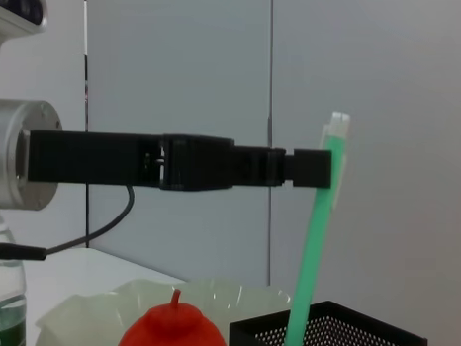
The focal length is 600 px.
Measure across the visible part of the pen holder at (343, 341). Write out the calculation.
Physical span: about 9.4 cm
Edge pixels: (230, 336), (417, 336)
Span in pixels = 417 - 230 = 187 px
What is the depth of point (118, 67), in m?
0.862
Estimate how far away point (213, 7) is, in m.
0.707
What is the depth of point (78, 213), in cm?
93.6
